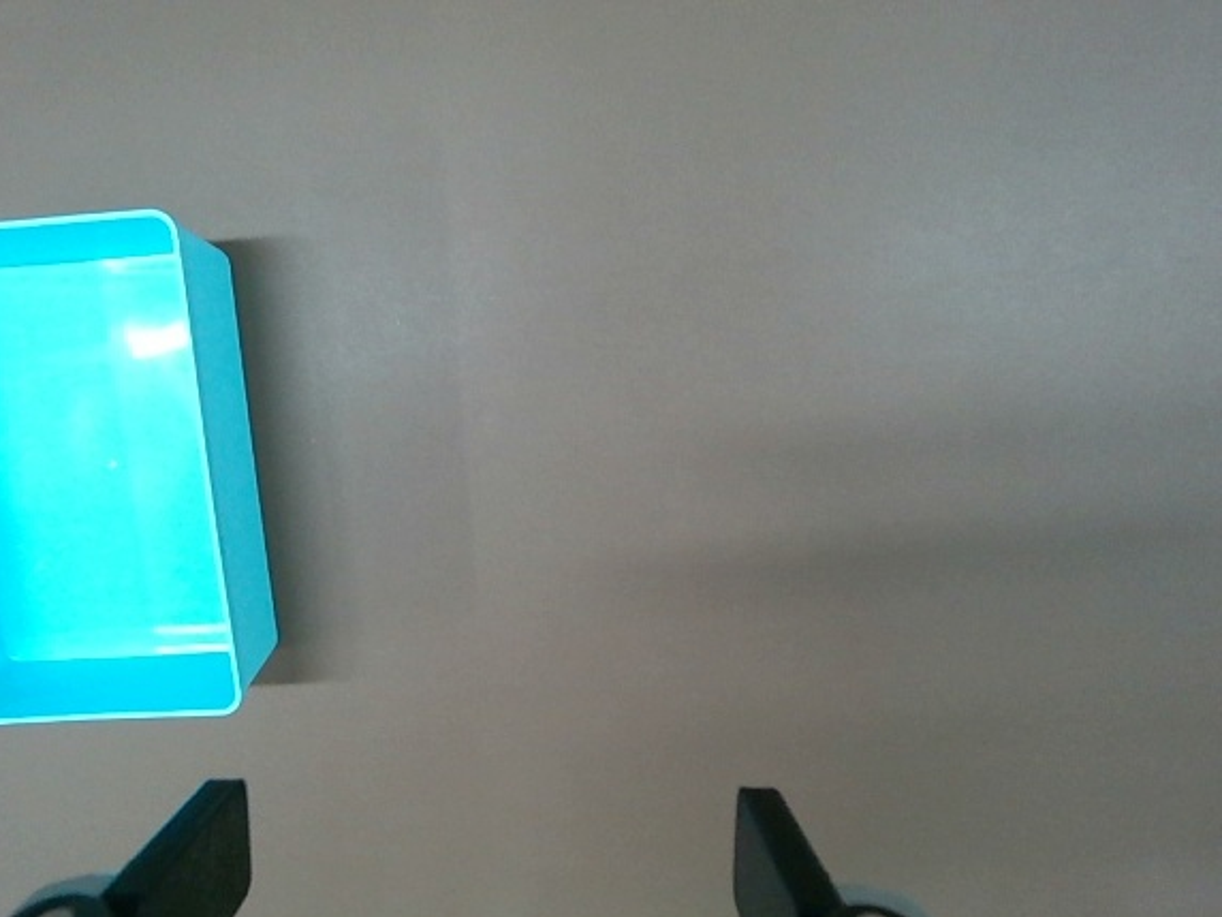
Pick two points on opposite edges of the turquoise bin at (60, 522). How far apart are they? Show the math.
Physical size ≈ 32.6 cm
Opposite edges: (36, 220), (75, 719)
Apparent size = sqrt((75 - 36)^2 + (719 - 220)^2) = 501 px
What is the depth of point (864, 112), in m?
0.558
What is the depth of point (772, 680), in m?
0.635
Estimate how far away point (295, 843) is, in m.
0.676
